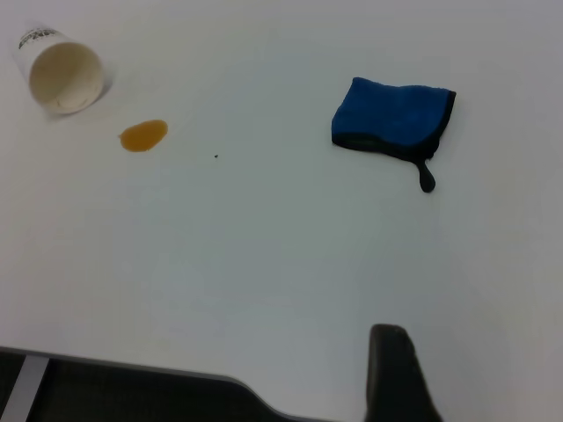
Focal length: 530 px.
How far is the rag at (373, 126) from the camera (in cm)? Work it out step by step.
Real size ≈ 11.8 cm
Edge pixels: (333, 117), (439, 141)
Size in the image = sqrt((439 - 333)^2 + (141 - 117)^2) = 109 px
Distance from the camera = focal length * real size / size in the image = 530 * 11.8 / 109 = 57.4 cm
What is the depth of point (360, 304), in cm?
49.7
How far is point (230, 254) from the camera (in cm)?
53.6
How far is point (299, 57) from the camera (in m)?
0.678
